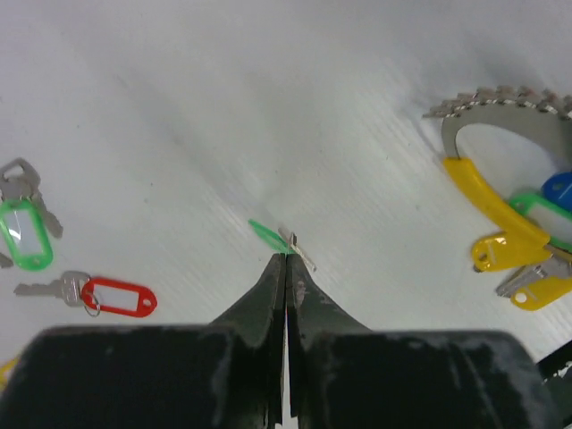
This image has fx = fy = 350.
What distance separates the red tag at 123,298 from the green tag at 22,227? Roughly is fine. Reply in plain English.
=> It's about 3 in.
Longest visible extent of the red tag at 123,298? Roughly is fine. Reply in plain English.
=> I'd guess 2 in.
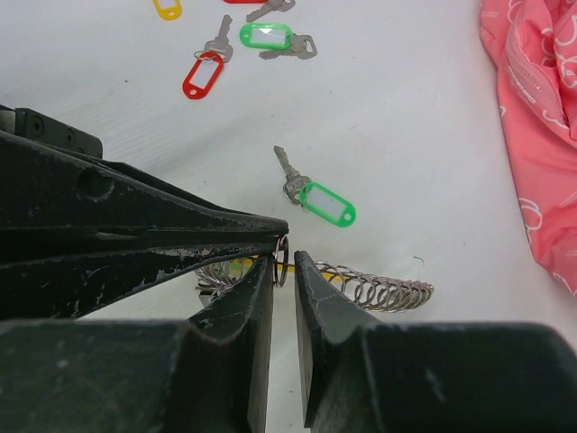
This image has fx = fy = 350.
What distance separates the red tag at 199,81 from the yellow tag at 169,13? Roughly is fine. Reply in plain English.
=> It's about 3 in.
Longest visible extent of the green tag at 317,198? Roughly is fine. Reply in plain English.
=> I'd guess 2 in.
